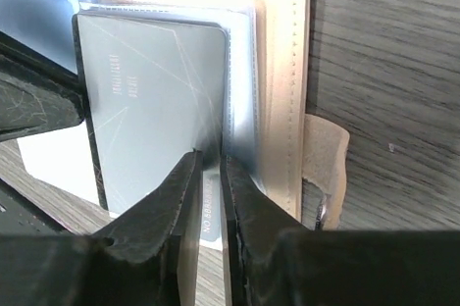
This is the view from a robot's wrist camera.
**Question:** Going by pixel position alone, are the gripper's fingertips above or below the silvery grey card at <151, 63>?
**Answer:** Below.

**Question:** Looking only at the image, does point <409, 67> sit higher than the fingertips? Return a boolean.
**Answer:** True.

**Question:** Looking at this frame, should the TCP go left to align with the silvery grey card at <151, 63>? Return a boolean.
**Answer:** True

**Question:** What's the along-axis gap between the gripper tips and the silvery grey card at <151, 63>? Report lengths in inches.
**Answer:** 1.1 inches.

